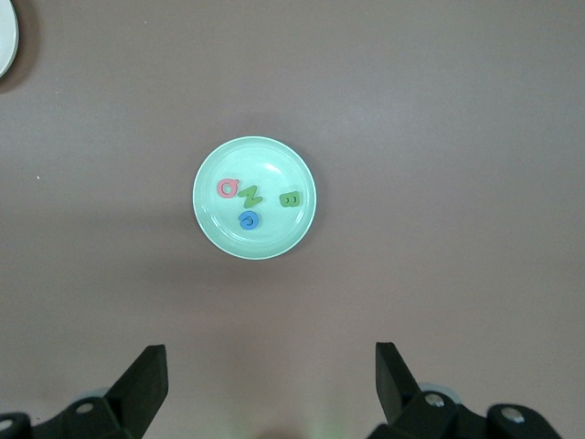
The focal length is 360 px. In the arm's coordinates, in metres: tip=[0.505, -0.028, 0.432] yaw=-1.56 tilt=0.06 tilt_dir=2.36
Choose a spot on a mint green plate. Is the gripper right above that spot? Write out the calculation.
Mint green plate: at (255, 198)
Going straight down, the gripper lands at: (296, 216)
Offset right in the image ≈ -0.068 m
Offset up in the image ≈ 0.030 m
Image right, in the arm's axes = (cos(yaw), sin(yaw)) = (cos(-1.56), sin(-1.56)) = (0.011, -1.000)
Image up, in the arm's axes = (-sin(yaw), cos(yaw)) = (1.000, 0.011)
Move = offset right × image right + offset up × image up = -0.068 × (0.011, -1.000) + 0.030 × (1.000, 0.011) = (0.029, 0.068) m
Target = tip + move = (0.505, -0.028) + (0.029, 0.068) = (0.534, 0.040) m
Distance to move = √(0.029² + 0.068²) = 0.074 m
Lined up (within 0.02 m)? 0.074 ≥ 0.02, so no
